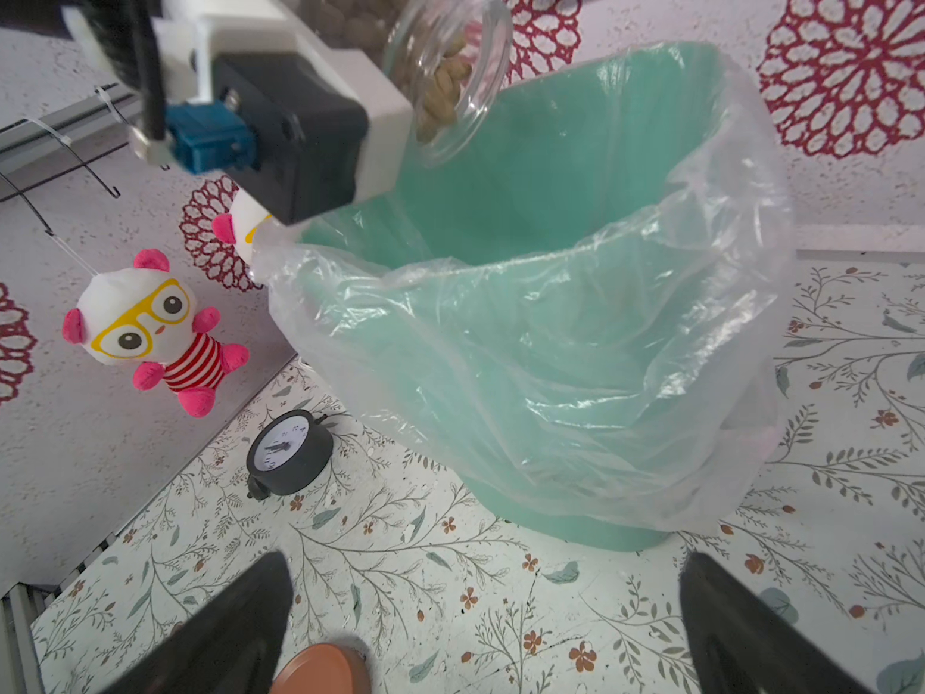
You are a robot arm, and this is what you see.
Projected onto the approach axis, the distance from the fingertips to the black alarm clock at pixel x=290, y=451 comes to 11.8 in.
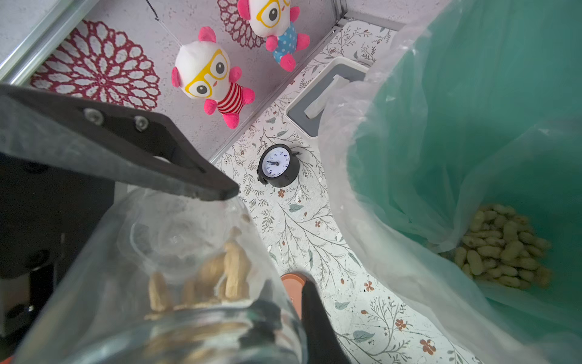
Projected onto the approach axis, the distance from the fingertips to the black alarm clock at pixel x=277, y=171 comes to 13.6 in.
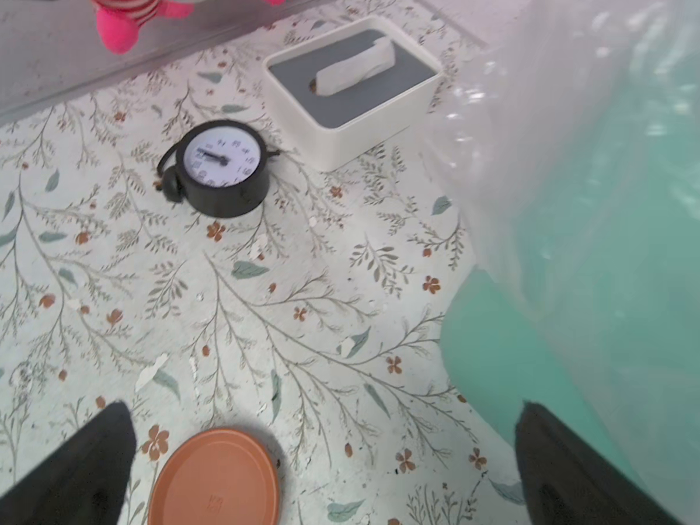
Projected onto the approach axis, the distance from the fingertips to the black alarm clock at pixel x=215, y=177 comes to 10.6 in.
